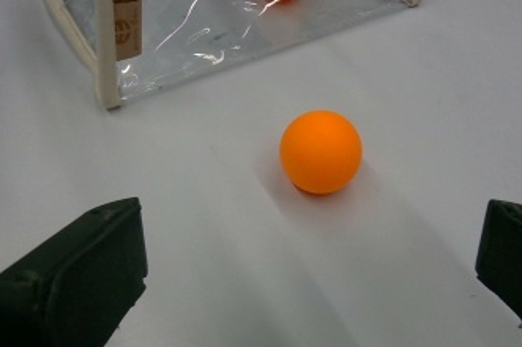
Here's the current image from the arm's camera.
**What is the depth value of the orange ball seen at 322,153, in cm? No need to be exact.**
15

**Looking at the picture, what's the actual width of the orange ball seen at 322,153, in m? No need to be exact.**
0.04

